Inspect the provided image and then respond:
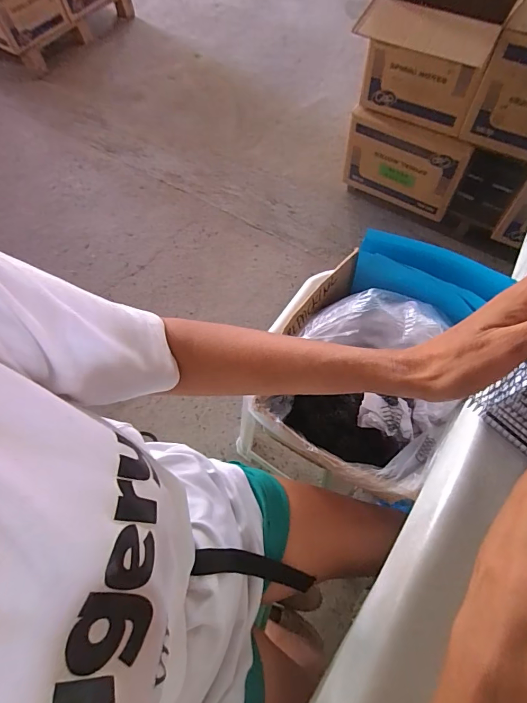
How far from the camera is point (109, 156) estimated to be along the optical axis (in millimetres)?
1632

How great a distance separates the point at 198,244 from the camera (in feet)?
4.853

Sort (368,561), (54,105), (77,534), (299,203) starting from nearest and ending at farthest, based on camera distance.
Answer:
(77,534)
(368,561)
(299,203)
(54,105)

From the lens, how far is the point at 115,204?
1.539 metres

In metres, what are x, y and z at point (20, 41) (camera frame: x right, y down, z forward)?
(-0.953, -1.231, 1.634)

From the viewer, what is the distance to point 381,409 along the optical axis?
489mm

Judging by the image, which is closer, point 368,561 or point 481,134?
point 368,561

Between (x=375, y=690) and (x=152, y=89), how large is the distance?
6.908 ft

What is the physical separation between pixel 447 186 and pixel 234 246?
29.42 inches

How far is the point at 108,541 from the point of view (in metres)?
0.224

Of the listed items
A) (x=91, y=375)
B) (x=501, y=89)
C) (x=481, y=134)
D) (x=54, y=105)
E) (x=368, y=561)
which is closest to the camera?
(x=91, y=375)

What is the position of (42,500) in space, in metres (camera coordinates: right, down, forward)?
(-0.110, 0.075, 0.205)

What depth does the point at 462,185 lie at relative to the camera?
1399mm

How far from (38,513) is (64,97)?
210.2 cm

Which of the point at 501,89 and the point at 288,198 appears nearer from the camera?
the point at 501,89

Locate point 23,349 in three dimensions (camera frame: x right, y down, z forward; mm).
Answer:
(-134, -1, 230)

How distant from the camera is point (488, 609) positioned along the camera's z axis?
172mm

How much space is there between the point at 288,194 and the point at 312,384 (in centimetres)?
140.4

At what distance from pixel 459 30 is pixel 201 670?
3.881 feet

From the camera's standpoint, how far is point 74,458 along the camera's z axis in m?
0.224

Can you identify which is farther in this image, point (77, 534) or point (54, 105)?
point (54, 105)

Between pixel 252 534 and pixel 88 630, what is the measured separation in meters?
0.291

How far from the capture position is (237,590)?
425mm
